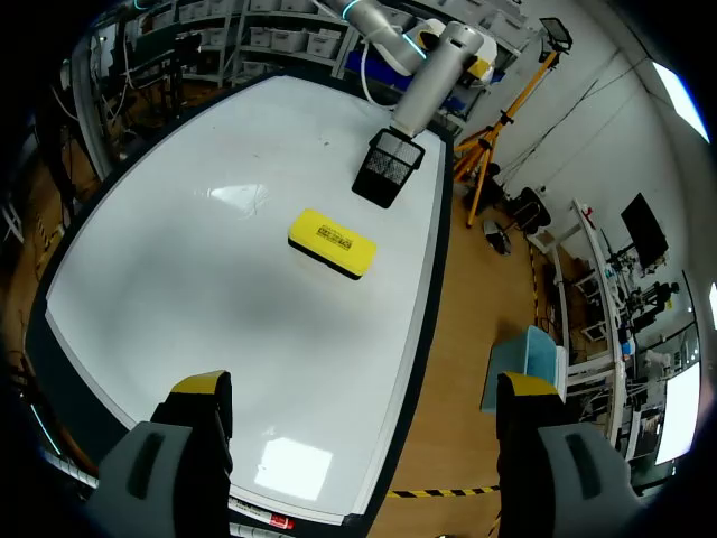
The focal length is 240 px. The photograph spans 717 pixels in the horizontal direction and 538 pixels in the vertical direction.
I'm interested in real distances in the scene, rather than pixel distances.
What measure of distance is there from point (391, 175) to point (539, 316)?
2.067 m

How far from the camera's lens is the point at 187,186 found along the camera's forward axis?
0.277 m

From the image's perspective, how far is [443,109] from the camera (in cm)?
148.6

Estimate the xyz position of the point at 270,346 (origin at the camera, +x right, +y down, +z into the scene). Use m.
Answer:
(-0.103, 0.079, 0.236)

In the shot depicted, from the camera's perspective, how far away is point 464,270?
59.89 inches

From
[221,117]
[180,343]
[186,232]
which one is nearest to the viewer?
[180,343]

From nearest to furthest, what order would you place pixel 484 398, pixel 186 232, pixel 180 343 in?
pixel 180 343 < pixel 186 232 < pixel 484 398

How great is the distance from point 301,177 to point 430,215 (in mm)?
239

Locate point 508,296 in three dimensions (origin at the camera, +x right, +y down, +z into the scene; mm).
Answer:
(1110, 170, 1582)

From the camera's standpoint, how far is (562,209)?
208.0 cm

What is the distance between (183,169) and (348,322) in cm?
37.5

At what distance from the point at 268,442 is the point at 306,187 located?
0.353m

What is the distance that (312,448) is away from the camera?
19.9 centimetres

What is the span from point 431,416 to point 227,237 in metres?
1.191

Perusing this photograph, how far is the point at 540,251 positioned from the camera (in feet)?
6.982

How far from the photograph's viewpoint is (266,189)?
0.322m

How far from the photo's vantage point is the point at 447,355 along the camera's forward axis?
3.912ft

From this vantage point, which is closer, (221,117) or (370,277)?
(370,277)

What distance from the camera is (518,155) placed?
1.858m

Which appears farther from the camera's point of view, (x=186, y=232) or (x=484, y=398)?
(x=484, y=398)

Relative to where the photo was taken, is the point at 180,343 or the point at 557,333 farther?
the point at 557,333

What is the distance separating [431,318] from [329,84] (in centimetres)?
75.1

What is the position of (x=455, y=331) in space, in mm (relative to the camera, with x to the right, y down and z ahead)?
(530, 331, 1280)
